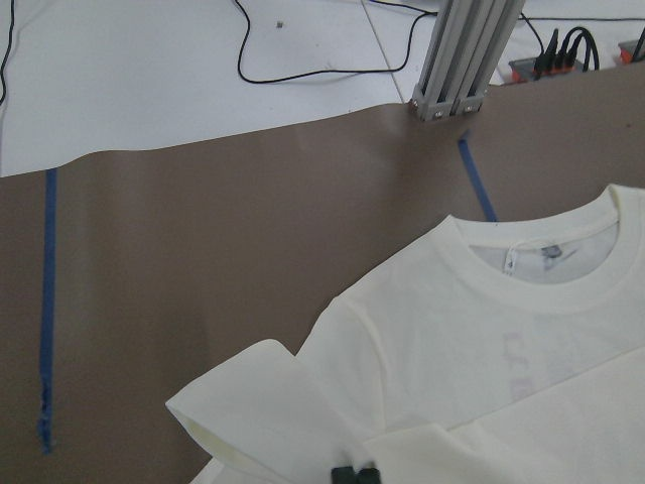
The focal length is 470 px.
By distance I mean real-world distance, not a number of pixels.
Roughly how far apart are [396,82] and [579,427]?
19.03 inches

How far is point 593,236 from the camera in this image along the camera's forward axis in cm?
43.6

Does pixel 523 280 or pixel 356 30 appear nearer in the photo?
pixel 523 280

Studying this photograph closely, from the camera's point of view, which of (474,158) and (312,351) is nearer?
(312,351)

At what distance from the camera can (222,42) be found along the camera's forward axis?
0.682 meters

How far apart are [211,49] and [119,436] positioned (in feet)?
1.754

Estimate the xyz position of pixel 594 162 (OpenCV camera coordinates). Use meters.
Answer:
(0.274, -0.083, 0.473)

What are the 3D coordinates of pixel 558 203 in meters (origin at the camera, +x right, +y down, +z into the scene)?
(0.227, -0.040, 0.451)

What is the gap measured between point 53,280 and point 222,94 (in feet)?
1.143

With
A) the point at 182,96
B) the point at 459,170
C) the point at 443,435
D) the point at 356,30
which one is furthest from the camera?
the point at 356,30

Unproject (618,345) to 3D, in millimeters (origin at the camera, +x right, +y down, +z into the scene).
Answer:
(247, 84, 391)

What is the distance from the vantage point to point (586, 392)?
372mm

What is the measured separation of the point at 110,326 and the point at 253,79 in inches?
16.07

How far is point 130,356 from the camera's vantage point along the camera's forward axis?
0.377 m

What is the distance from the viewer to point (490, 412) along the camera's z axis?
14.29 inches

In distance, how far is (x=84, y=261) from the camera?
1.349 ft

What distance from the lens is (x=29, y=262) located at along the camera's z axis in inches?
16.13

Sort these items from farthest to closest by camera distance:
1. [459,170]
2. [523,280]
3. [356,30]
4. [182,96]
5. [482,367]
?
[356,30]
[182,96]
[459,170]
[523,280]
[482,367]

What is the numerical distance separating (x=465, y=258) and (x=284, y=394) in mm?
267

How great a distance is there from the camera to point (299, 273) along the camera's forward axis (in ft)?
1.351

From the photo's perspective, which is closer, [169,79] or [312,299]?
[312,299]

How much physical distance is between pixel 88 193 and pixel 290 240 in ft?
0.647

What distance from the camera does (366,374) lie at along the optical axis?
1.224ft
